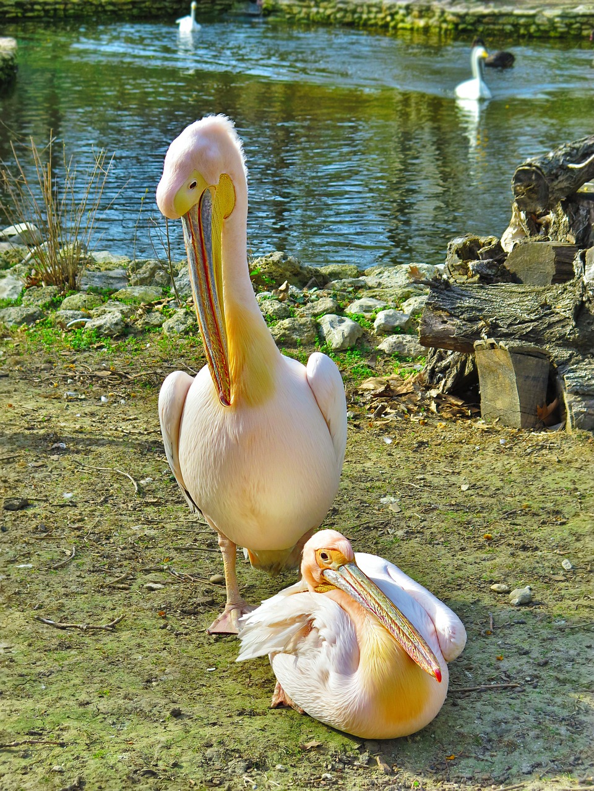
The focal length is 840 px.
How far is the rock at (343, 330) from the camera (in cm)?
510.2
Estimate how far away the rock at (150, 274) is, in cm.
638.3
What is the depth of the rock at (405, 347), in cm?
503.9
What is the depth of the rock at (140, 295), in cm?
606.6
